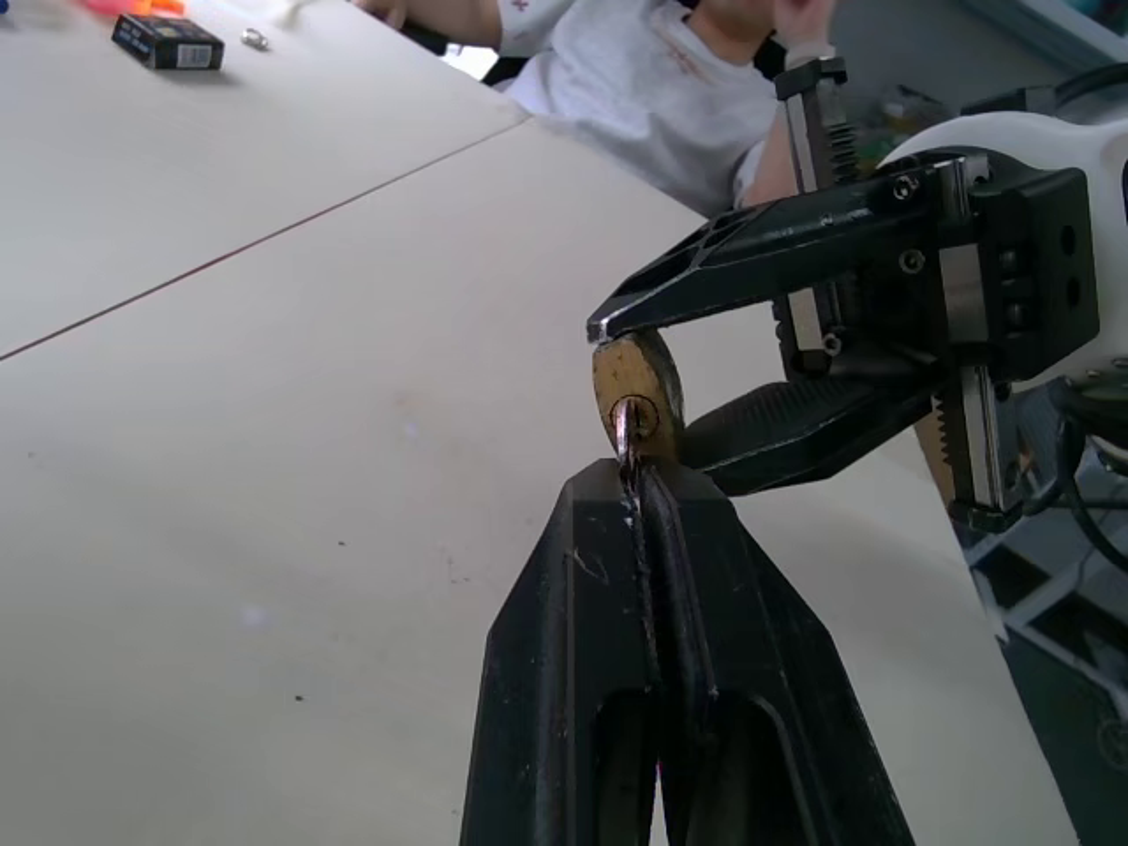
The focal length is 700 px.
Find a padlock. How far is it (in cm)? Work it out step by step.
Location: (637, 378)
Edge pixels: (597, 408), (680, 391)
Size in the image = √((680 − 597)² + (408 − 391)²) = 85 px
True size ≈ 1.3 cm
Distance from the camera = focal length × true size ÷ size in the image = 700 × 1.3 ÷ 85 = 10.7 cm
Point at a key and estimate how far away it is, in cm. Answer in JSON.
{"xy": [626, 441], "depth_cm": 10.1}
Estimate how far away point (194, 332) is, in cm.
23.2
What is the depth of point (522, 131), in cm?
57.8
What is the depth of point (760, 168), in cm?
87.4
